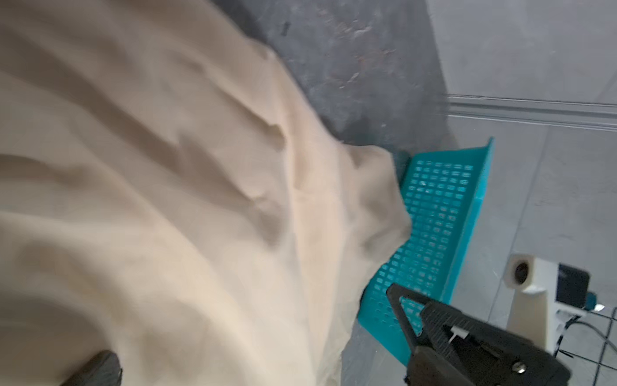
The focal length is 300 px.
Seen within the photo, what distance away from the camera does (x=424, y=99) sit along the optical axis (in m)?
0.512

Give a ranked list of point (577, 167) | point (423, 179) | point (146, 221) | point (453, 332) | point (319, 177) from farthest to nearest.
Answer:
point (577, 167)
point (423, 179)
point (453, 332)
point (319, 177)
point (146, 221)

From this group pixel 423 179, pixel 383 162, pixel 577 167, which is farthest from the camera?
pixel 577 167

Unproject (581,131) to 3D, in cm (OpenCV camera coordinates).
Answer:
(51.1, -10.8, 65.3)

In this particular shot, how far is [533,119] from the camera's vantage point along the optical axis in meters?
0.681

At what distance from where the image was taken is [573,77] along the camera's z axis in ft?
1.831

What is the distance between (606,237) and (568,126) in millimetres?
204

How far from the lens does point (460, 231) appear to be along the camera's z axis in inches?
17.26

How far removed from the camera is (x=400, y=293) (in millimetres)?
334

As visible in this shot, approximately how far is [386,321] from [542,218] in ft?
1.385

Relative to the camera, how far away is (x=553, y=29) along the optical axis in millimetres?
455

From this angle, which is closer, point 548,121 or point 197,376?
point 197,376

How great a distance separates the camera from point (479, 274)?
0.701 metres

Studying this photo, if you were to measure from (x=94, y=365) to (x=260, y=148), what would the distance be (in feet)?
0.316

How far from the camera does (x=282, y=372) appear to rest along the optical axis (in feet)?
0.587

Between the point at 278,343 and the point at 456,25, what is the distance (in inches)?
19.74

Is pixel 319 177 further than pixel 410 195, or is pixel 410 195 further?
pixel 410 195

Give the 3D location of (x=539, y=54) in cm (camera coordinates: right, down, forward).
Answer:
(34.5, -19.5, 51.5)

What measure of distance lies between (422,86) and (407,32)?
124 millimetres

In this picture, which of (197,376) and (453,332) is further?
(453,332)

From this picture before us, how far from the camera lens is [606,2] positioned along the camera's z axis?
1.301 feet

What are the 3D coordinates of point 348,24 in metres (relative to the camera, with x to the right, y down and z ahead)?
(0.030, -0.131, 0.260)

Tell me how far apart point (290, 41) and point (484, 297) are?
0.694 metres
